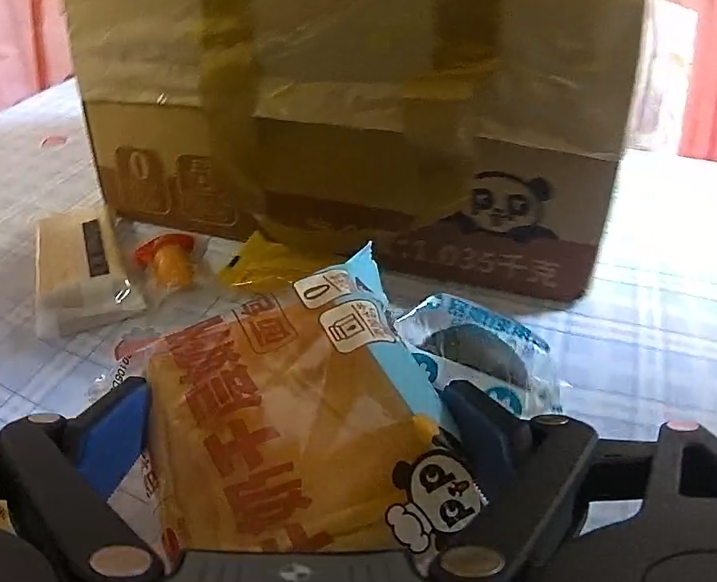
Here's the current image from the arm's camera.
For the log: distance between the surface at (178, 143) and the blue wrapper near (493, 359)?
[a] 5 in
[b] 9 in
b
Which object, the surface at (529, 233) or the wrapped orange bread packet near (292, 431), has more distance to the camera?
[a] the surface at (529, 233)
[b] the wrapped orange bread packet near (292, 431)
a
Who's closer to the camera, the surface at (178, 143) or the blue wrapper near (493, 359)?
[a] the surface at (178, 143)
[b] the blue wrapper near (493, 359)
b
